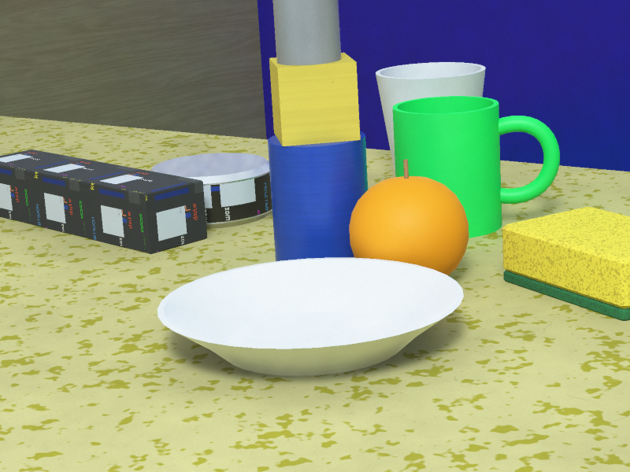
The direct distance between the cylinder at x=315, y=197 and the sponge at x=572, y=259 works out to 14.9 centimetres.
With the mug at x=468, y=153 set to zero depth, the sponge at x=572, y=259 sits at -13.6 centimetres.
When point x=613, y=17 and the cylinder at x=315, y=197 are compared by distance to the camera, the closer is the cylinder at x=315, y=197.
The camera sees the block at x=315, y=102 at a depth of 81.1 centimetres.
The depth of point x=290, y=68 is 80.5 centimetres.
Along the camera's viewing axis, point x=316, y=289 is 77.4 centimetres out.
